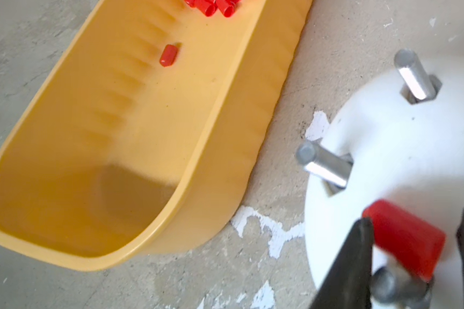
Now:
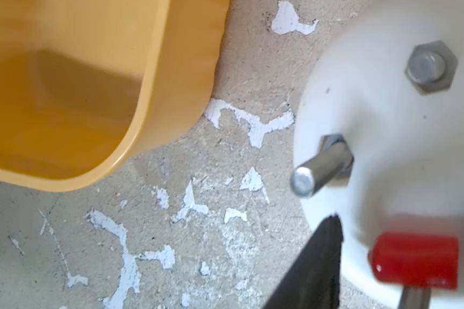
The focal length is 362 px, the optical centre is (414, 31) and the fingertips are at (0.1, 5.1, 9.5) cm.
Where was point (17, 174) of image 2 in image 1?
[56, 252]
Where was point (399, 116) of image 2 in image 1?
[392, 121]
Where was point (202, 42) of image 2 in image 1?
[245, 142]
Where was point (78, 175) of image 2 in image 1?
[109, 253]
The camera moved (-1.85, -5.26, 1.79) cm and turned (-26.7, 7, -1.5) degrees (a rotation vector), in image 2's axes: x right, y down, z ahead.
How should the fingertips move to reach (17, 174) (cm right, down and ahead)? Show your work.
Match in image 1: (56, 252)
Lens distortion: small
With the camera's turn undone = (56, 252) rotated by (26.7, -7, 1.5) degrees = (21, 65)
Disparity in y = 65 - 174 = -109 px
Pixels from centre = 65 - 31 = 34 px
Depth = (focal length * move down - pixels from centre * move ahead) / disparity = (362 * (-5.26) - 34 * 1.79) / (-109) = (-1904.12 - 60.86) / (-109) = -1964.98 / (-109) = 18.0 cm
Right of the camera: about -19.8 cm
Down from the camera: about 6.7 cm
Offset = (right, down, depth) - fingertips = (-19.8, 6.7, 18.0) - (0.1, 5.1, 9.5) = (-19.9, 1.6, 8.5) cm
Is that point where the fingertips would close? no
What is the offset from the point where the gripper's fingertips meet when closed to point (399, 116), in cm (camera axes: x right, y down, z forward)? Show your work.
Match in image 1: (392, 121)
Lens distortion: small
With the camera's turn undone = (392, 121) rotated by (26.7, -7, 1.5) degrees = (346, -52)
Disparity in y = -52 - 116 = -168 px
Pixels from centre = -52 - 31 = -83 px
Depth = (focal length * move down - pixels from centre * move ahead) / disparity = (362 * (-5.26) - (-83) * 1.79) / (-168) = (-1904.12 - (-148.57)) / (-168) = -1755.55 / (-168) = 10.4 cm
Right of the camera = (x - centre x) * depth / focal length = (399 - 414) * 10.4 / 362 = -0.4 cm
Down from the camera = (y - centre y) * depth / focal length = (116 - 31) * 10.4 / 362 = 2.4 cm
Offset = (right, down, depth) - fingertips = (-0.4, 2.4, 10.4) - (0.1, 5.1, 9.5) = (-0.5, -2.7, 0.9) cm
Is that point where the fingertips would close? no
